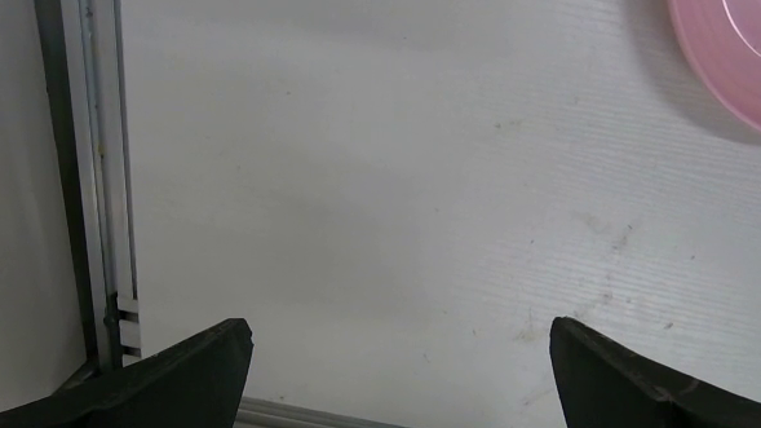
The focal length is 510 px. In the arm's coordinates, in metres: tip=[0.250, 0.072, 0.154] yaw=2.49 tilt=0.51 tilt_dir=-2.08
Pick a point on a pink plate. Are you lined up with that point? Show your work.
Pink plate: pixel (746, 13)
Going straight down, the gripper lands at: (425, 204)
Offset right in the picture ~ 0.146 m
Offset up in the picture ~ 0.094 m
Picture right, in the arm's axes = (cos(yaw), sin(yaw)) = (cos(2.49), sin(2.49)) = (-0.795, 0.606)
Picture up, in the arm's axes = (-sin(yaw), cos(yaw)) = (-0.606, -0.795)
Move = offset right * picture right + offset up * picture up = 0.146 * (-0.795, 0.606) + 0.094 * (-0.606, -0.795) = (-0.173, 0.014) m
New position = tip + move = (0.250, 0.072) + (-0.173, 0.014) = (0.077, 0.086) m
Distance to move = sqrt((-0.173)**2 + 0.014**2) = 0.174 m
Lined up (within 0.02 m)? 0.174 >= 0.02, so no
